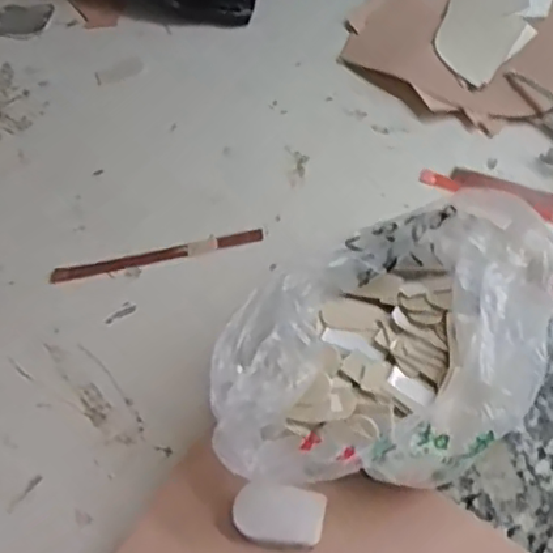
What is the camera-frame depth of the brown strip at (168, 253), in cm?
48.8
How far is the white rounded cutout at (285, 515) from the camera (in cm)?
36.3
